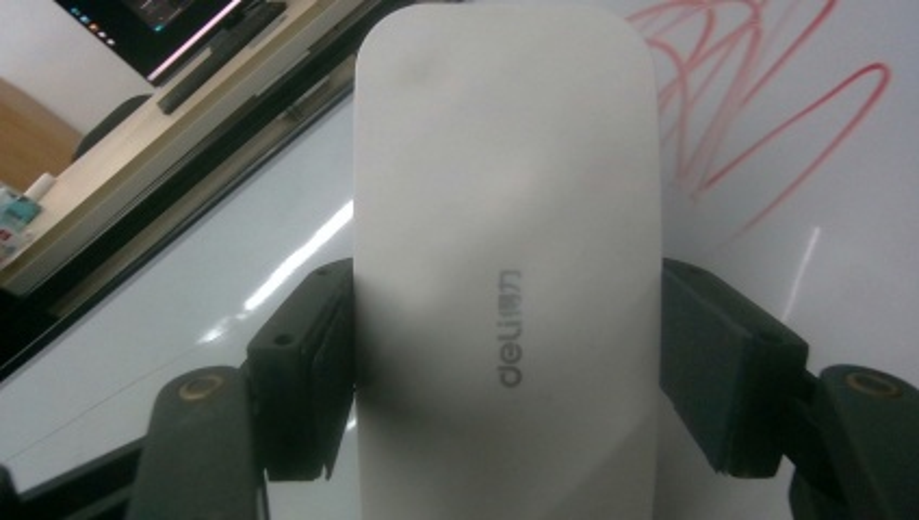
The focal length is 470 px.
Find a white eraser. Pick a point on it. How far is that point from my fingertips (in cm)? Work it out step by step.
Where the fingertips would meet: at (499, 291), depth ~ 11.4 cm
White eraser: at (510, 237), depth ~ 9.3 cm
Ahead = object depth - fingertip depth = 9.3 - 11.4 = -2.1 cm
Right of the fingertips ~ 0.0 cm
Down from the fingertips ~ -1.2 cm
Distance = sqrt(ahead**2 + right**2 + down**2) = sqrt((-2.1)**2 + 0.0**2 + (-1.2)**2) = 2.4 cm
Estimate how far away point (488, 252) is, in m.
0.093
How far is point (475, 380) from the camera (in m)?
0.092
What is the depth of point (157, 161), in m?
1.107
